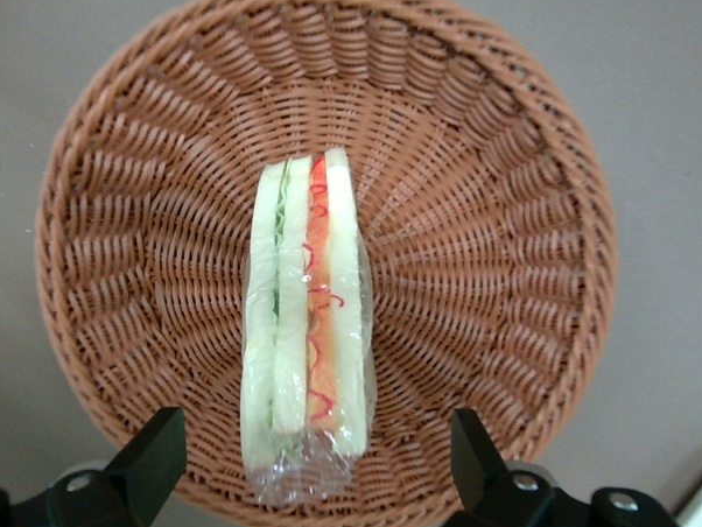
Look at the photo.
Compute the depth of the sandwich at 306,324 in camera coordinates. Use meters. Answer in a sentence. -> Measured from the camera, the sandwich at 306,324 is 0.177 metres away.
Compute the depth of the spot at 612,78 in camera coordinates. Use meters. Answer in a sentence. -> Measured from the camera, the spot at 612,78 is 0.255 metres away.
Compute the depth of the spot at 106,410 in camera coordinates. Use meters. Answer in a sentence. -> Measured from the camera, the spot at 106,410 is 0.248 metres away.
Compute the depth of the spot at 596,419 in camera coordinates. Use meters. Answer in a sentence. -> Measured from the camera, the spot at 596,419 is 0.292 metres away.
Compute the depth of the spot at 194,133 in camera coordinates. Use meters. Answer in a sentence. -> Measured from the camera, the spot at 194,133 is 0.258 metres away.
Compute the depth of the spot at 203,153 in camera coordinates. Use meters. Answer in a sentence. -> Measured from the camera, the spot at 203,153 is 0.261 metres away.
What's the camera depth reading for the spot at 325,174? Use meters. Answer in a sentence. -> The distance between the lens and the spot at 325,174 is 0.211 metres.
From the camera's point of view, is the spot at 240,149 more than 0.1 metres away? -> Yep.
